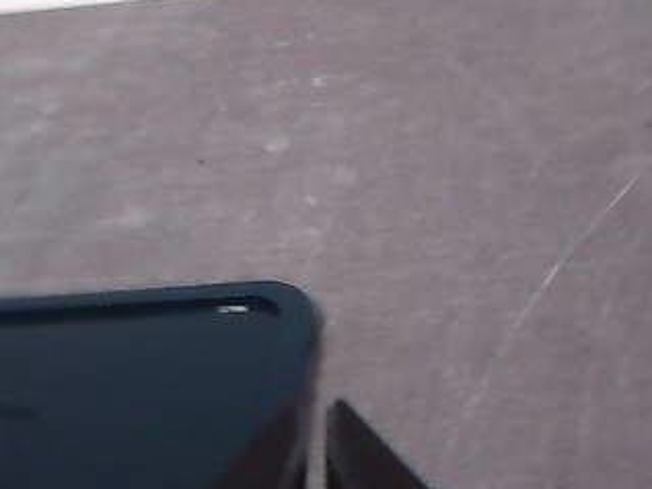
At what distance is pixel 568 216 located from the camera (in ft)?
1.292

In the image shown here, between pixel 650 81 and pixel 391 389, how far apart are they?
10.51 inches

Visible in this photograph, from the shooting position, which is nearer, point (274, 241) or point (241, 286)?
point (241, 286)

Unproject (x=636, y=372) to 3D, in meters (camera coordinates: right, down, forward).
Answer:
(0.102, 0.042, 0.310)

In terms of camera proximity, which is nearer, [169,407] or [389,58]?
[169,407]

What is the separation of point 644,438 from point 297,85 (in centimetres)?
32.7

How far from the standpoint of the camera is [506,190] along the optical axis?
41.9cm

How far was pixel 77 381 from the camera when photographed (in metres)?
0.341

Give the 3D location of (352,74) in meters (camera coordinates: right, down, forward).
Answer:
(0.016, -0.103, 0.556)

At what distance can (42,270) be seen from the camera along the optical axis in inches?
16.27

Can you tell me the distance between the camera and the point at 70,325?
371 mm

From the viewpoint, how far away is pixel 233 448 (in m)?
0.302

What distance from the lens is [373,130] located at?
487 mm

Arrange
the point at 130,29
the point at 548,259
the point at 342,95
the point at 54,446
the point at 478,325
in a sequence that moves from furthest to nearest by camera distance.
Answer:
the point at 130,29
the point at 342,95
the point at 548,259
the point at 478,325
the point at 54,446

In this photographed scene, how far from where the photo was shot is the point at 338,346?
34.2 centimetres

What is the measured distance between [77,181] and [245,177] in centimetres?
9.2

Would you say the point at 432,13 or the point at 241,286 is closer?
the point at 241,286

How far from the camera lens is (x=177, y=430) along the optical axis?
0.313 meters

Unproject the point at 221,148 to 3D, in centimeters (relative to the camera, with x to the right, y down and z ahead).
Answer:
(-5.6, -5.1, 49.5)

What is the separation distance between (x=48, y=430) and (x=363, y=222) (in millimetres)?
163

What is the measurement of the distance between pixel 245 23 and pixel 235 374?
0.386 m

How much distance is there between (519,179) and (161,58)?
0.295m

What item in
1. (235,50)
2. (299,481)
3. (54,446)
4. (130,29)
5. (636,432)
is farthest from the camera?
(130,29)
